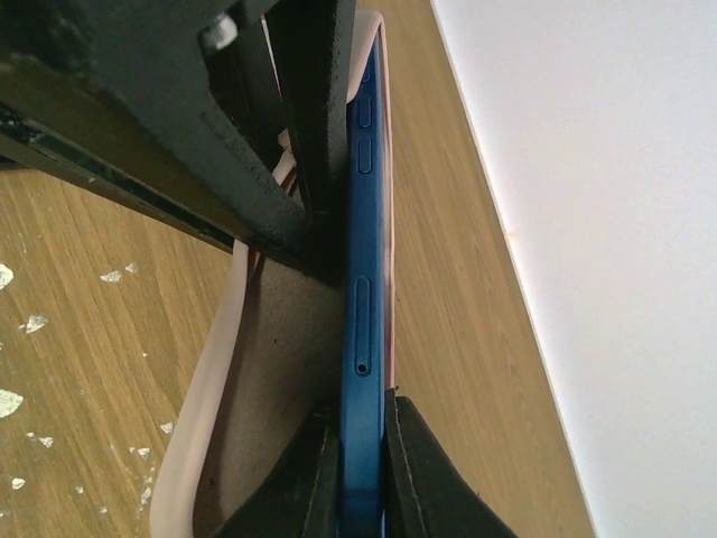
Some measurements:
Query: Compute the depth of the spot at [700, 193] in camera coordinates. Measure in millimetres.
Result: Somewhere near 374 mm.
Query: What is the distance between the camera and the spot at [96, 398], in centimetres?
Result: Somewhere near 21.2 cm.
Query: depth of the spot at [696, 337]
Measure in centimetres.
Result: Depth: 40.8 cm.
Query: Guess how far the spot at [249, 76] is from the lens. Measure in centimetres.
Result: I'd say 9.7 cm.
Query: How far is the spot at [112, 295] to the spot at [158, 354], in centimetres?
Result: Straight line: 3.9 cm.
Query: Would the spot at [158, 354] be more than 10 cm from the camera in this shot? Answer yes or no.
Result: yes
